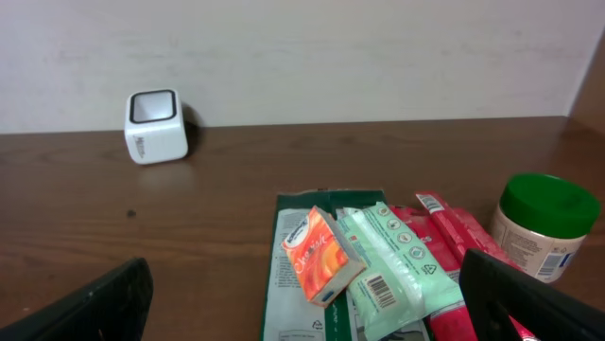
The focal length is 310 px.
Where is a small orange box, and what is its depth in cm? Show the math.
Position in the image: (317, 255)
Edges: (297, 279), (342, 234)
Apparent size = √((342 − 297)² + (279 − 234)²) = 64 px
Real size ≈ 5.4 cm
Depth = focal length × real size / apparent size = 310 × 5.4 / 64 = 26.2 cm
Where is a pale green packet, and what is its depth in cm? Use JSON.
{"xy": [392, 256], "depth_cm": 26.4}
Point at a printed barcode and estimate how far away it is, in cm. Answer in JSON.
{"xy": [379, 290], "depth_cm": 24.2}
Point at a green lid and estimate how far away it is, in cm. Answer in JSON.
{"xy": [546, 227], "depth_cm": 24.8}
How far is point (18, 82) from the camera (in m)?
0.565
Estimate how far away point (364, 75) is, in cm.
56.3
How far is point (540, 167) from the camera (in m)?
0.451
